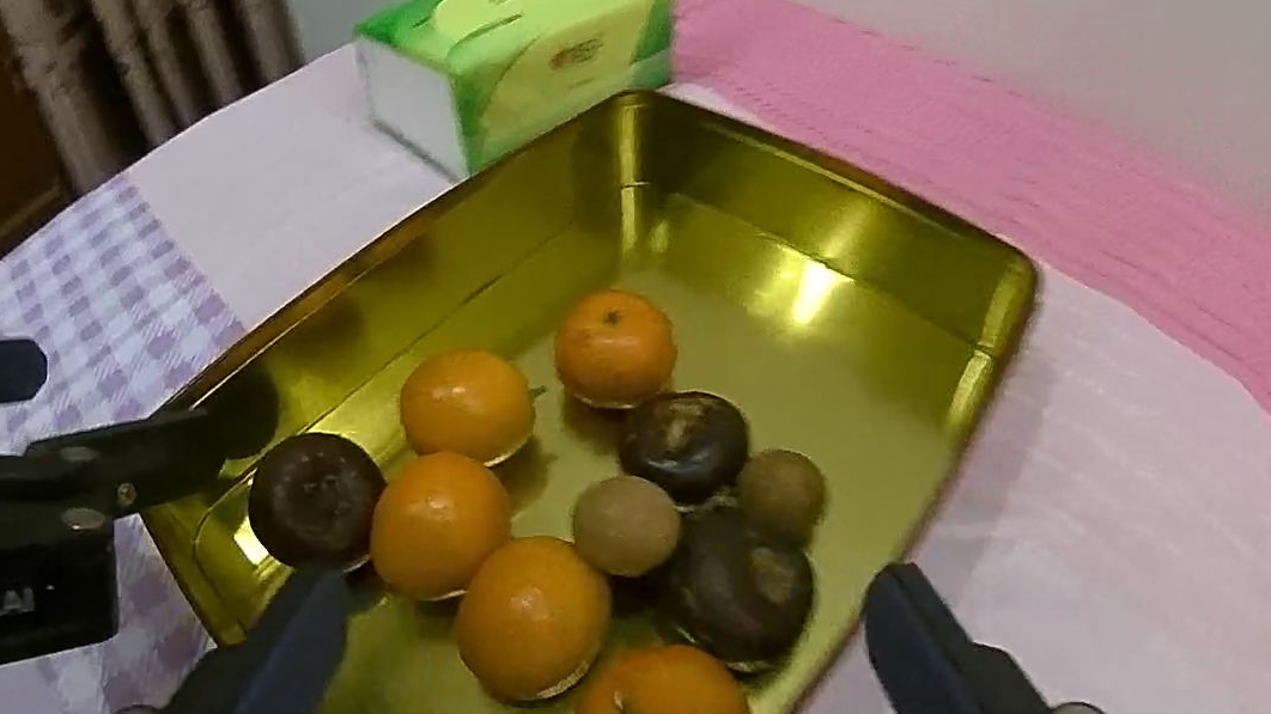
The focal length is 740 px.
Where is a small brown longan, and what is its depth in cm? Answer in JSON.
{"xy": [626, 525], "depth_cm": 16.7}
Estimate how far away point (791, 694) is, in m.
0.173
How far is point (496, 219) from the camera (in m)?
0.260
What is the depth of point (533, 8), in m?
0.305
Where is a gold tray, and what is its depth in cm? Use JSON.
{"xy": [863, 184], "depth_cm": 23.8}
